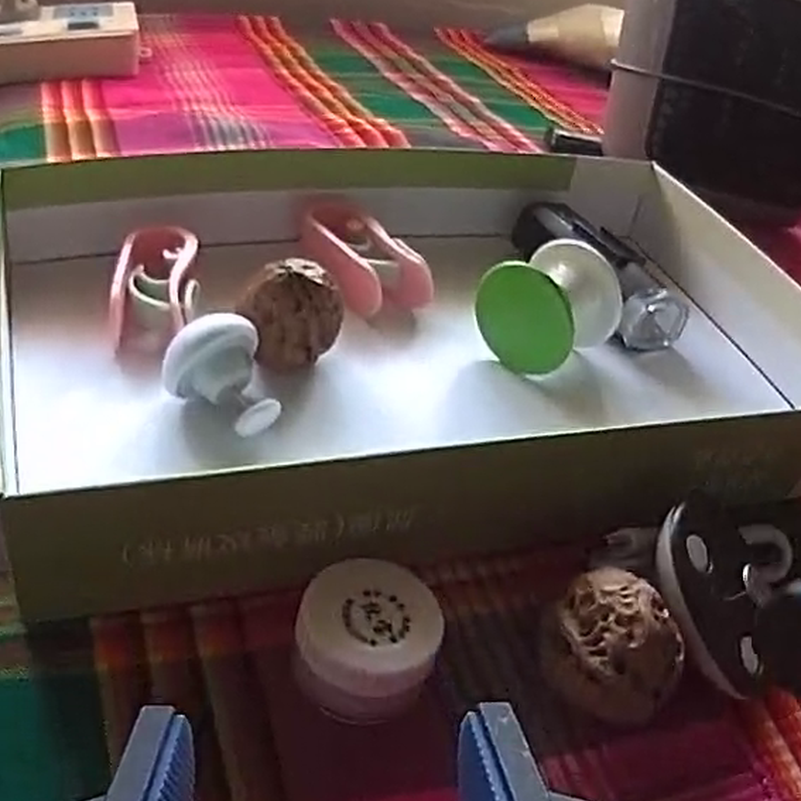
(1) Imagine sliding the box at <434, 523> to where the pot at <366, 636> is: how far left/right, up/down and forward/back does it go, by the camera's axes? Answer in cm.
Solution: Left: 1.5 cm, down: 2.0 cm and back: 2.4 cm.
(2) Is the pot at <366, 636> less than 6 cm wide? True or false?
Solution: True.
